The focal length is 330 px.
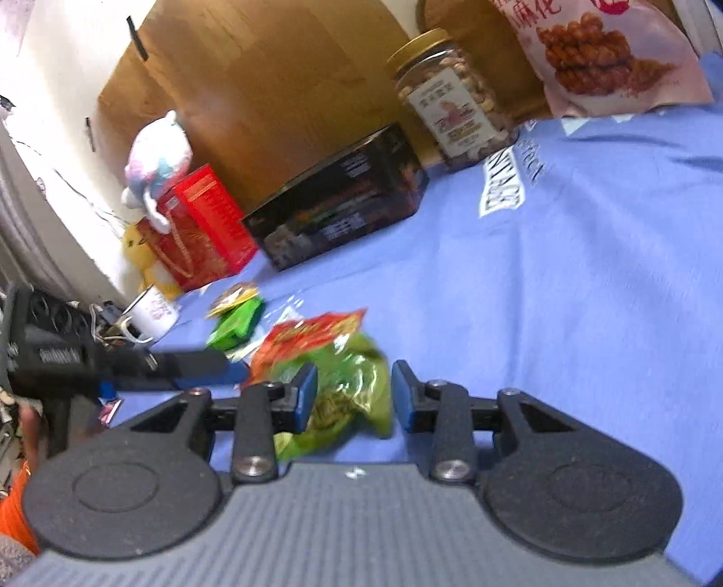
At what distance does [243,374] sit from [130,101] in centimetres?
70.2

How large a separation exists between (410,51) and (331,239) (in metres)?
0.23

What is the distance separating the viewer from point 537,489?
43 mm

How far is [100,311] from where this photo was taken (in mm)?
763

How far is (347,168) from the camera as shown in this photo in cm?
31.0

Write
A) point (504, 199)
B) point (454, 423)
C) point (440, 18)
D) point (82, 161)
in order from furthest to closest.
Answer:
point (82, 161), point (440, 18), point (504, 199), point (454, 423)

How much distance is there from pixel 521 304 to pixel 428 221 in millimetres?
155

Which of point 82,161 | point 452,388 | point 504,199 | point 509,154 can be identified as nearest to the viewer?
point 452,388

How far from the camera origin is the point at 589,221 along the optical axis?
148 mm

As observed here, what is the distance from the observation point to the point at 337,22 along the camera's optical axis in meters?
0.36

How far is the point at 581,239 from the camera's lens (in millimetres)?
144

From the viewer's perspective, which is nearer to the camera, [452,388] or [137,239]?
[452,388]

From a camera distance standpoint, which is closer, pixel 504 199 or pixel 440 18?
pixel 504 199

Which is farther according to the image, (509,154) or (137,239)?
(137,239)

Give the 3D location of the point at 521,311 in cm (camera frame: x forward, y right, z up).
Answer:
(14.1, 7.8, -1.1)

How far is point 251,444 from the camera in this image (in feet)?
0.20

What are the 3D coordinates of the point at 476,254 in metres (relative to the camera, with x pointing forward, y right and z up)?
(0.196, 0.076, 0.021)

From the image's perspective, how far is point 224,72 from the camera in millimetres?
443

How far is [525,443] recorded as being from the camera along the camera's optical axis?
2.26 inches

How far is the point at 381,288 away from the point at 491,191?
4.81 inches

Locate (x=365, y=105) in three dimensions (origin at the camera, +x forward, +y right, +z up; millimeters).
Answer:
(438, 20, 268)

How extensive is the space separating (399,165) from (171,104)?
496 mm

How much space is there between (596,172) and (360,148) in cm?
20.5
